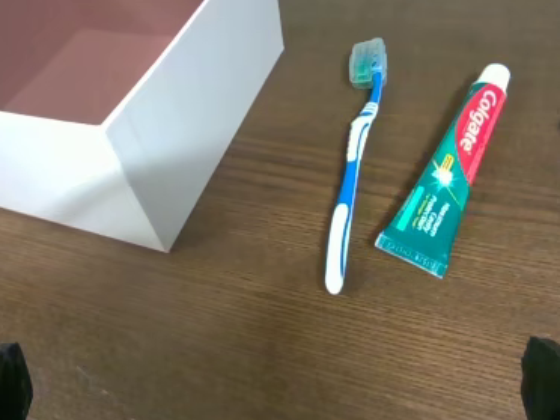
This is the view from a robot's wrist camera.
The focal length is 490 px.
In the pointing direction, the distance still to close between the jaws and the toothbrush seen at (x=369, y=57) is two hundred sixty-two millimetres.
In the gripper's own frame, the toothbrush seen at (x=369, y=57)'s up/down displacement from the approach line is seventeen millimetres up.
